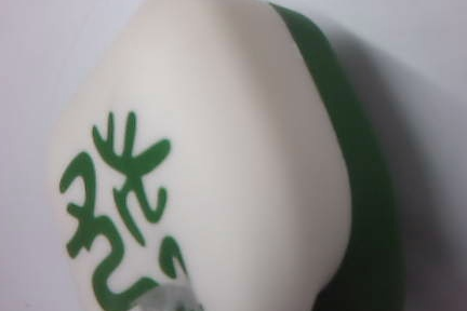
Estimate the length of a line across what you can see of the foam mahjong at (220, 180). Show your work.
True span: about 9.5 cm
Opposite edges: (54, 180), (390, 180)
Span in the image = 390 - 54 = 336 px
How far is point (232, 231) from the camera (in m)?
0.093
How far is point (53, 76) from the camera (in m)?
0.238
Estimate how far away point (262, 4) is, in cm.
12.2
